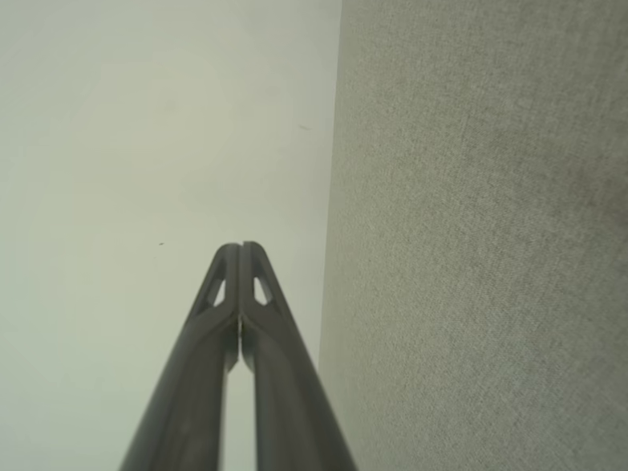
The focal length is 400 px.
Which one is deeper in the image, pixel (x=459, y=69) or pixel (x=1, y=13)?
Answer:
pixel (x=1, y=13)
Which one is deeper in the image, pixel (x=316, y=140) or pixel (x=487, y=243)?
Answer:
pixel (x=316, y=140)
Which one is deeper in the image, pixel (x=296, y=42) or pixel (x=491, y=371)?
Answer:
pixel (x=296, y=42)
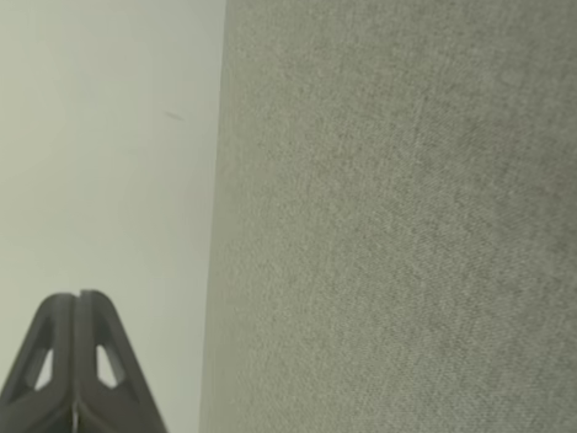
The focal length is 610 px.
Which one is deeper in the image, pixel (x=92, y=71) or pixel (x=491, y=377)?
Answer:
pixel (x=92, y=71)
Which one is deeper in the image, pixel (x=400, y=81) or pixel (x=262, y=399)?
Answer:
pixel (x=262, y=399)
